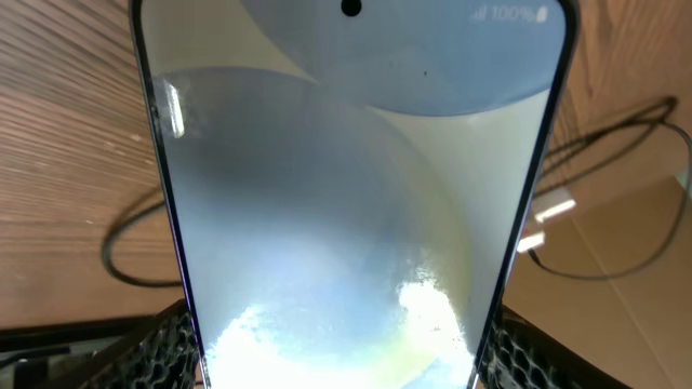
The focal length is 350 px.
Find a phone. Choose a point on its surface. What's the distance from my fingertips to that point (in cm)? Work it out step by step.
Where the fingertips would meet: pixel (343, 319), depth: about 9.5 cm
Phone: pixel (351, 113), depth: about 6.6 cm
Forward = object depth - fingertip depth = 6.6 - 9.5 = -2.9 cm
Right of the fingertips: about 0.2 cm
Down from the fingertips: about -4.9 cm
Distance = sqrt(forward^2 + right^2 + down^2) = sqrt((-2.9)^2 + 0.2^2 + (-4.9)^2) = 5.7 cm
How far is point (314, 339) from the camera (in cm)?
9.0
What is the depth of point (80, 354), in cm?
35.1
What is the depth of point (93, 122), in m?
0.131
